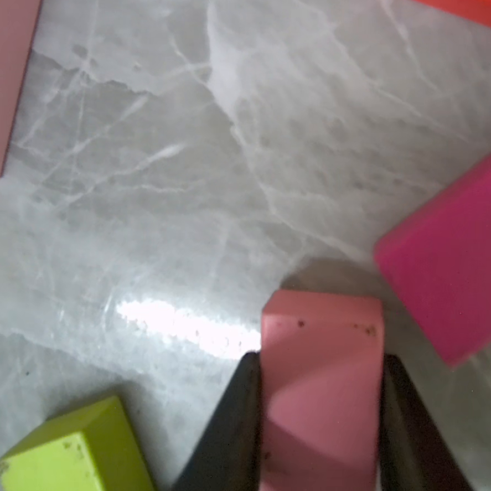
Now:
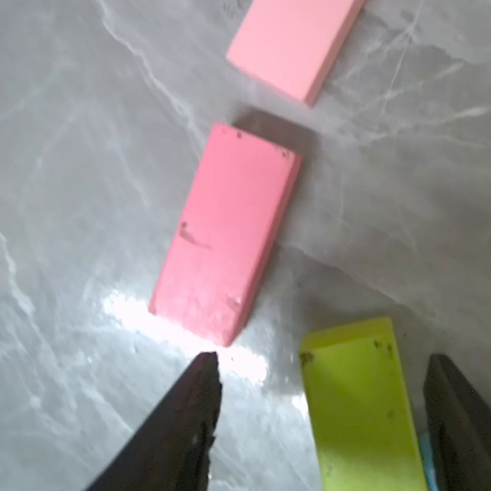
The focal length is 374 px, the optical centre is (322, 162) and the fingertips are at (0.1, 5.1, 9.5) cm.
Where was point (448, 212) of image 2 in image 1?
[159, 271]
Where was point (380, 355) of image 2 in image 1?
[72, 456]
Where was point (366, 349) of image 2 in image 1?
[58, 452]
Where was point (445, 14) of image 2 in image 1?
[119, 39]
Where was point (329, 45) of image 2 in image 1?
out of view
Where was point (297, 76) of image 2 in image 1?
out of view
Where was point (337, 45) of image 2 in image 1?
out of view
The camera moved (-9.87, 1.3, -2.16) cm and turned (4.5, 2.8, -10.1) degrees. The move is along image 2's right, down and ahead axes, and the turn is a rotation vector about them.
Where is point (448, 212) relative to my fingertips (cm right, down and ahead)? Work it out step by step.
Match in image 1: (159, 271)
Lens distortion: small
With the camera's turn undone = (159, 271) rotated by (-4.5, -2.8, 10.1) degrees = (112, 273)
Disparity in x = 112 - 448 = -336 px
Pixels from centre = 112 - 322 = -210 px
Depth = (focal length * move right - pixels from centre * move ahead) / disparity = (374 * (-9.87) - (-210) * (-2.16)) / (-336) = (-3691.38 - 453.6) / (-336) = -4144.98 / (-336) = 12.3 cm
Right of the camera ~ 4.1 cm
Down from the camera ~ 1.5 cm
From the fingertips = (right, down, depth) - fingertips = (4.1, 1.5, 12.3) - (0.1, 5.1, 9.5) = (4.0, -3.6, 2.8) cm
Between the fingers? no
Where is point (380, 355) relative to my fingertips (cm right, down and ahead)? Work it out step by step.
Match in image 1: (72, 456)
Lens distortion: small
With the camera's turn undone = (72, 456) rotated by (-4.5, -2.8, 10.1) degrees = (-30, 463)
Disparity in x = -30 - 380 = -410 px
Pixels from centre = -30 - 322 = -352 px
Depth = (focal length * move right - pixels from centre * move ahead) / disparity = (374 * (-9.87) - (-352) * (-2.16)) / (-410) = (-3691.38 - 760.32) / (-410) = -4451.7 / (-410) = 10.9 cm
Right of the camera ~ 1.7 cm
Down from the camera ~ 5.2 cm
From the fingertips = (right, down, depth) - fingertips = (1.7, 5.2, 10.9) - (0.1, 5.1, 9.5) = (1.6, 0.1, 1.4) cm
Between the fingers? maybe
